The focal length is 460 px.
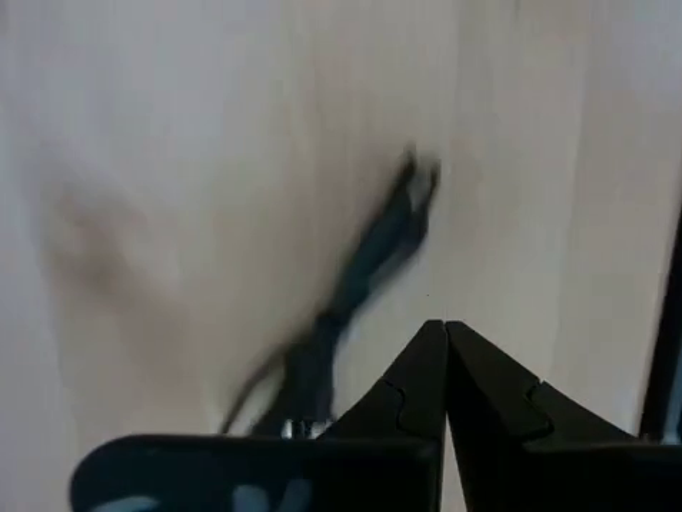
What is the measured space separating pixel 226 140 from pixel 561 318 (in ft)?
0.46

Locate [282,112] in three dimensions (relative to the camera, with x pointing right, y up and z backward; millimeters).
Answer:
(-18, 45, -150)

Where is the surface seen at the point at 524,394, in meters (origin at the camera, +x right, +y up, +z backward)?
(0.027, -0.020, -0.066)

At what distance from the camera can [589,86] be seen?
154 mm

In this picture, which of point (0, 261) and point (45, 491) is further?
point (45, 491)

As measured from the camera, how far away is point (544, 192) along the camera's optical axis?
0.16 m

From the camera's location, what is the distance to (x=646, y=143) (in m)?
0.16

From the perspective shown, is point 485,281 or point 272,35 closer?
point 272,35

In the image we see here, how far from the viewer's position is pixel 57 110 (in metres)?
0.15

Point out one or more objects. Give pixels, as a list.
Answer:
- cable (356, 291)

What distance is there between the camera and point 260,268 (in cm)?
16.1

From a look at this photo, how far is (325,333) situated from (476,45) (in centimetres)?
11.1

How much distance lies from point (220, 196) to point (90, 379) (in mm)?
78

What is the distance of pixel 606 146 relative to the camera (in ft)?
0.52

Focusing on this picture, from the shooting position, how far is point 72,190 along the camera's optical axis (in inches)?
5.97

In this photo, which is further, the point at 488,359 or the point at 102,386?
the point at 102,386

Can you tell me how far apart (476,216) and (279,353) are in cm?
8.6

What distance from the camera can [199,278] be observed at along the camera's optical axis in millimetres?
161
